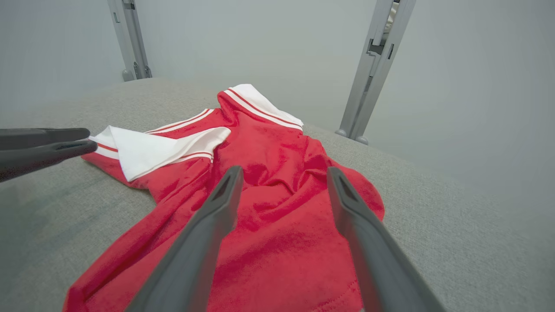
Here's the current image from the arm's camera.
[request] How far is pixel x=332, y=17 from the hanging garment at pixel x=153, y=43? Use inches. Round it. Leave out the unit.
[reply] no hanging garment visible
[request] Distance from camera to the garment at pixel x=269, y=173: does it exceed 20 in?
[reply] no
